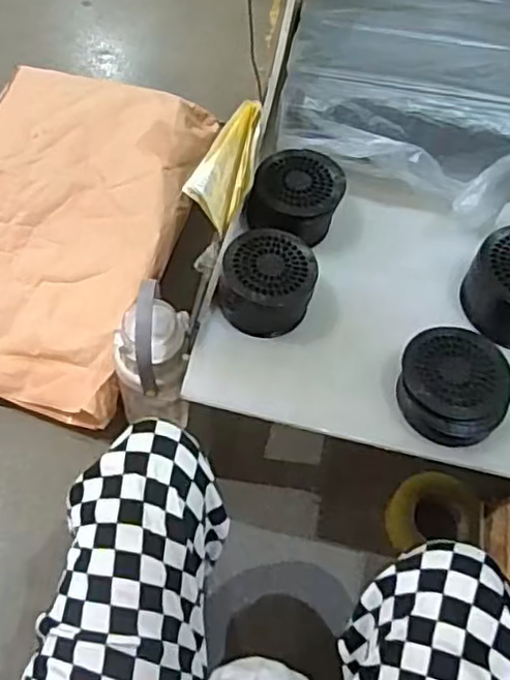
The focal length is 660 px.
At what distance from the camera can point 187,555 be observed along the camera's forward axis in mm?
595

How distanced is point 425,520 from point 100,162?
808 mm

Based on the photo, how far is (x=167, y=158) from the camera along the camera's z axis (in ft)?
3.796

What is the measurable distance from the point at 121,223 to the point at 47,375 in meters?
0.286

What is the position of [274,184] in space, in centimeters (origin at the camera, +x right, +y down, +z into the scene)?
(2.2, -18.0, 75.7)

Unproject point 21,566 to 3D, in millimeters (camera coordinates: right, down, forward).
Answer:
(-339, 326, 978)

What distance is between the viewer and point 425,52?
31.99 inches

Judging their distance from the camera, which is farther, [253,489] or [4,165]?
[4,165]

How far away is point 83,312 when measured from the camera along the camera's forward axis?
3.541ft

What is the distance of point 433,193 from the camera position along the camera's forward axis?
2.626 feet

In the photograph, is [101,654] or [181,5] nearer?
[101,654]

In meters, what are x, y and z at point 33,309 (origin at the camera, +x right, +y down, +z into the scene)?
(-0.369, -0.051, 1.082)

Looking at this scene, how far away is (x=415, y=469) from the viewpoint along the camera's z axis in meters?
1.032

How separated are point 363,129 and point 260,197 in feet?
0.488

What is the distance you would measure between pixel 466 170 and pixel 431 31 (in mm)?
199

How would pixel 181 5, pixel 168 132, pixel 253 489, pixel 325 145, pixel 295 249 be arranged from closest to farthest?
1. pixel 295 249
2. pixel 325 145
3. pixel 253 489
4. pixel 168 132
5. pixel 181 5

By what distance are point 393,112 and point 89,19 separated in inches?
43.55

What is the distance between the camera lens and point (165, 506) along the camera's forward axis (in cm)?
57.9

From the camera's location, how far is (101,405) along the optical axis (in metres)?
0.966

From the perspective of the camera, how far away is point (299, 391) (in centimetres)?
70.3

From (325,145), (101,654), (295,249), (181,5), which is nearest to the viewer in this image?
(101,654)

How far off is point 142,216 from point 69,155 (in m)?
0.214
